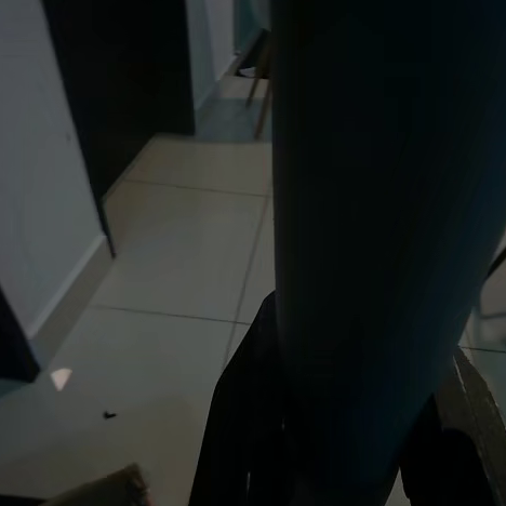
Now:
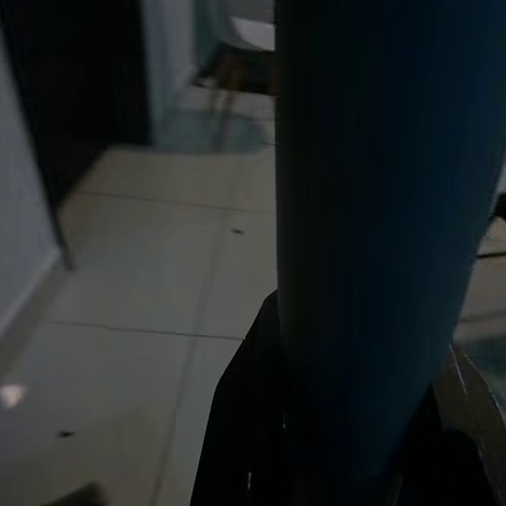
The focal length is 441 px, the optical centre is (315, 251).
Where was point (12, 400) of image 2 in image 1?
[58, 381]
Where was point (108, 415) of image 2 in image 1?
[149, 400]
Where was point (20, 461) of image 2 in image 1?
[65, 441]
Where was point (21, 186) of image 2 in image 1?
[66, 171]
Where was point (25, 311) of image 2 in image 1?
[70, 295]
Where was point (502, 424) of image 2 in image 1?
on the gripper
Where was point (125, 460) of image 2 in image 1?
[166, 445]
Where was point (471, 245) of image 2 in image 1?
on the gripper
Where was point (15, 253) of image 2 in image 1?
[61, 237]
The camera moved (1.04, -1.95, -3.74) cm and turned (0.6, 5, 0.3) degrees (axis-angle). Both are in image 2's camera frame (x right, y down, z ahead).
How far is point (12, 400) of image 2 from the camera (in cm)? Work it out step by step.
In image 1: (58, 381)
Lens distortion: small
Without the rotation = (58, 381) rotated by (-0.6, -5, -0.3) degrees = (3, 395)
Disparity in x = 3 − 12 = -9 px, too small to triangulate
Depth ≈ 83.8 cm
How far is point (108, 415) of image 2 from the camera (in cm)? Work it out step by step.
In image 1: (149, 400)
Lens distortion: small
Without the rotation = (149, 400) rotated by (-0.6, -5, -0.3) degrees = (104, 412)
Disparity in x = 104 − 108 = -4 px, too small to triangulate
Depth ≈ 84.2 cm
